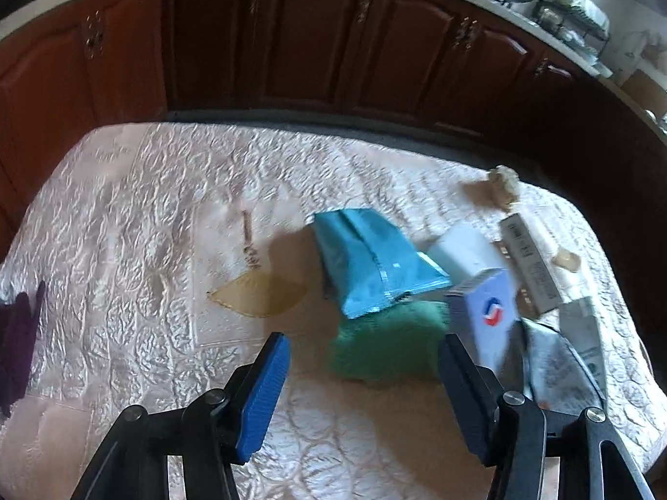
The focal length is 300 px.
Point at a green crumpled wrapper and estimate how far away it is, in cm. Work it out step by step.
Position in the image: (387, 344)
Edge pixels: (388, 307), (388, 383)
Apparent size = 383 - 307 = 76 px
Physical size ~ 5.2 cm
Distance from the camera = focal length * physical size / apparent size = 300 * 5.2 / 76 = 20.5 cm
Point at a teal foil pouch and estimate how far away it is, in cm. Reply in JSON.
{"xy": [372, 262], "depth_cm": 20.2}
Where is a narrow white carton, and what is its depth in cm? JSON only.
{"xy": [530, 259], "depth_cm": 25.6}
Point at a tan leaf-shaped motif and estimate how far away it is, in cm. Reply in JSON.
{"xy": [261, 296], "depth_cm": 22.0}
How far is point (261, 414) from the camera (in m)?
0.079
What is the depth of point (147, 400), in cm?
15.3
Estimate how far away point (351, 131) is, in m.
1.267
